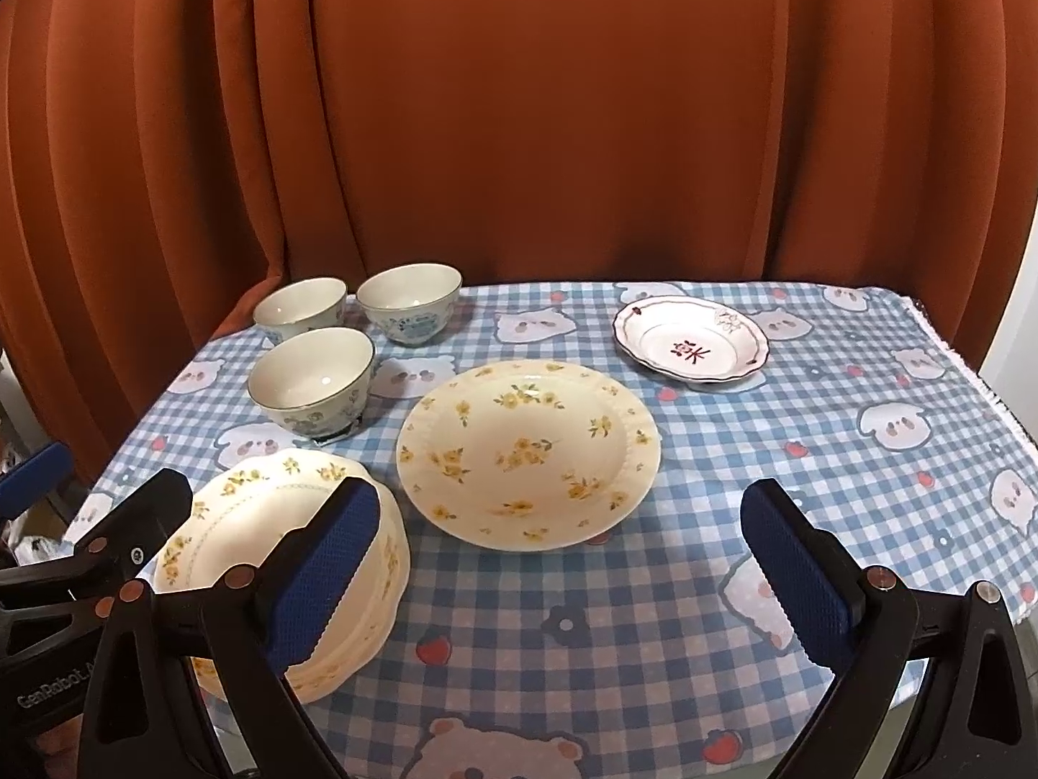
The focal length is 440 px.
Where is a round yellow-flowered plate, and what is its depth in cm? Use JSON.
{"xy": [526, 449], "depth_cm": 36.1}
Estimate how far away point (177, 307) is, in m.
0.514
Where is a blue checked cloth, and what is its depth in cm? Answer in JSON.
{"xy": [851, 440], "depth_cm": 36.5}
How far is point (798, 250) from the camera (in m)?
0.614
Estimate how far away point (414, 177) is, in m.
0.524
